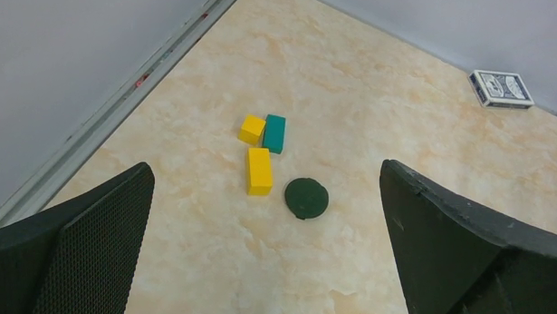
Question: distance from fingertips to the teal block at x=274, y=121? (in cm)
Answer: About 36 centimetres straight-line.

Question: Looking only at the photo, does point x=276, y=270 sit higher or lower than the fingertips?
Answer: In the photo, point x=276, y=270 appears lower than the fingertips.

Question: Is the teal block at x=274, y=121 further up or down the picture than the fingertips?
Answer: In the picture, the teal block at x=274, y=121 appears further up.

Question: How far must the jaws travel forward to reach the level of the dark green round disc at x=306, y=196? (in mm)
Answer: That'd be 148 millimetres.

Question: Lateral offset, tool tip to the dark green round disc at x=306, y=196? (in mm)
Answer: 47 millimetres right, approximately.

